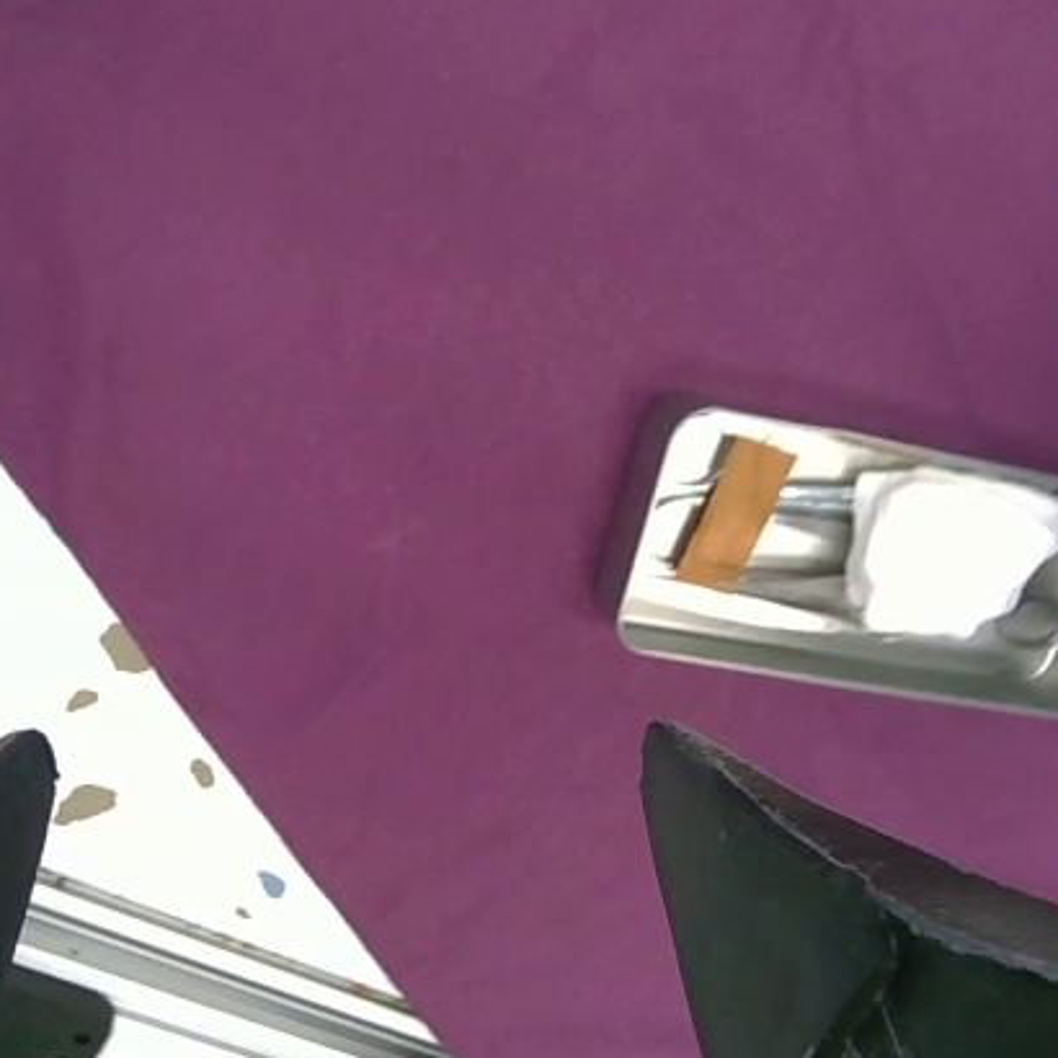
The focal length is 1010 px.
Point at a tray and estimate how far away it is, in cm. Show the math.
Location: (1020, 669)
Endpoints: (870, 689), (913, 445)
Size in the image = sqrt((913 - 870)^2 + (689 - 445)^2) = 248 px
True size ≈ 9.5 cm
Distance = focal length * true size / size in the image = 1010 * 9.5 / 248 = 38.7 cm
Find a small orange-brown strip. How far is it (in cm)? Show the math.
Location: (739, 509)
Endpoints: (706, 583), (767, 444)
Size in the image = sqrt((767 - 706)^2 + (583 - 444)^2) = 152 px
True size ≈ 5.5 cm
Distance = focal length * true size / size in the image = 1010 * 5.5 / 152 = 36.5 cm
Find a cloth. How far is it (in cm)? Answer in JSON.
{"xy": [310, 264], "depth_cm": 31.7}
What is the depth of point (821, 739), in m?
0.406
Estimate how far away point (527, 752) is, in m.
0.391
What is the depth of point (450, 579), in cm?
36.0
